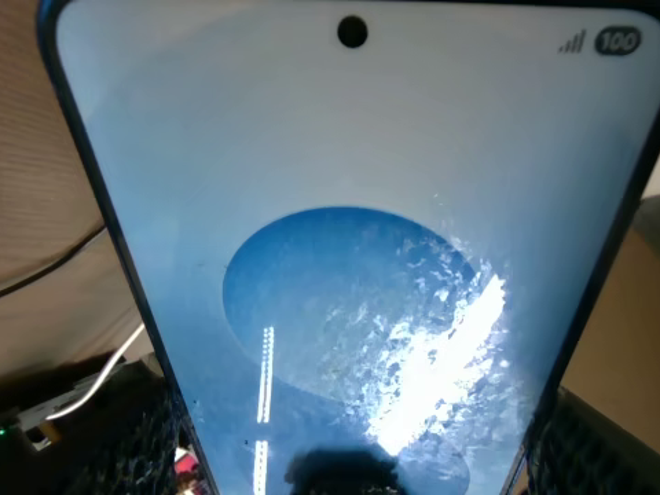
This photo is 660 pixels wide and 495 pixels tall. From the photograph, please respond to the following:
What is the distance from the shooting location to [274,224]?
71 millimetres

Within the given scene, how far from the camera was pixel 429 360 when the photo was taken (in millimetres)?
78

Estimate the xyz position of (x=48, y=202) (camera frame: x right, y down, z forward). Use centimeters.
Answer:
(-16.8, -2.7, 27.8)

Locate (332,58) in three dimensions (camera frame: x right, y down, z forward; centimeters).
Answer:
(0.0, -2.5, 5.9)

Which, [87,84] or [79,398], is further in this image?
[79,398]

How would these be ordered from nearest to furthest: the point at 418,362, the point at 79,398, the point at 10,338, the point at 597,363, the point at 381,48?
the point at 381,48, the point at 418,362, the point at 10,338, the point at 79,398, the point at 597,363

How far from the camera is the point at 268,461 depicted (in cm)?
9.4

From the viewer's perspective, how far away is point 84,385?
57.8 centimetres

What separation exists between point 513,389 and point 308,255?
4.5 cm

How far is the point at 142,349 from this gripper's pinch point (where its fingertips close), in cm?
70.8

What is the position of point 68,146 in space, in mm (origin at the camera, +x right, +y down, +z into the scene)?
(-140, -54, 250)

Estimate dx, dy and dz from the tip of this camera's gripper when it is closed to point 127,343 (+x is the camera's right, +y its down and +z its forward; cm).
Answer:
(-26.2, 8.8, 49.0)

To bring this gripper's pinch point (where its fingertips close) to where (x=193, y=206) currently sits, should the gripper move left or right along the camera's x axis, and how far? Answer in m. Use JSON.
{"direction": "left", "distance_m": 0.027}

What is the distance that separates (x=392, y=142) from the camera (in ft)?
0.206

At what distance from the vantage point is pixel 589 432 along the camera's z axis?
2.78 inches

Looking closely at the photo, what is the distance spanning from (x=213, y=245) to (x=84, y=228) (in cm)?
29.8

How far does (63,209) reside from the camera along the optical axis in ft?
0.961

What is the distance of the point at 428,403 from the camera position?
8.2cm

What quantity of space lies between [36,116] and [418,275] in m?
0.223

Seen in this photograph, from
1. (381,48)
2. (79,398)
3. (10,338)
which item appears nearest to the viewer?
(381,48)

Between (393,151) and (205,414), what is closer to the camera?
(393,151)

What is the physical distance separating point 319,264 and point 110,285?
0.422 meters

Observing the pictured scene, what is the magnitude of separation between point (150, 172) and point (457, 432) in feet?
0.234

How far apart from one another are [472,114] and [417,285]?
28mm

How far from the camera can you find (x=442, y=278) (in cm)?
7.1

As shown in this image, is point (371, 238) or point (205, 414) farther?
point (205, 414)

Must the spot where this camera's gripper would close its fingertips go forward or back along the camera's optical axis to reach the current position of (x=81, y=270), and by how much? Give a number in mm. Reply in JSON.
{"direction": "forward", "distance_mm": 280}
